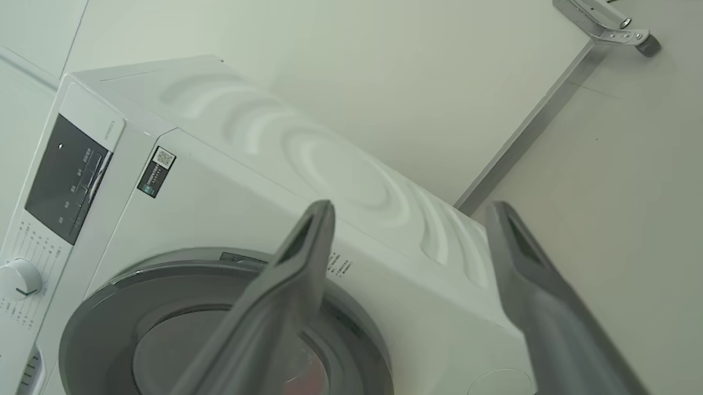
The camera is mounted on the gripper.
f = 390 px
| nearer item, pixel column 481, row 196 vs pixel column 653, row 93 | pixel column 653, row 93 |
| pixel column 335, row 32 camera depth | 904 millimeters |
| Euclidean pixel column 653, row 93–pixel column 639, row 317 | 456 millimeters |
